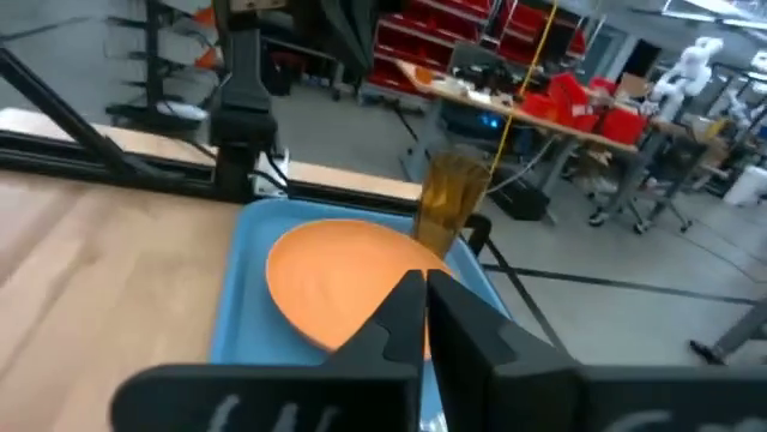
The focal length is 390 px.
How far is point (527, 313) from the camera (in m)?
2.001
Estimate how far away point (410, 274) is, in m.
0.100
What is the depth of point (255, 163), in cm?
56.6
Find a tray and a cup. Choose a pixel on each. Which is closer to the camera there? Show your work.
Tray: at (257, 340), depth ≈ 38.7 cm
Cup: at (457, 181), depth ≈ 51.5 cm
Depths: 38.7 < 51.5
Answer: tray
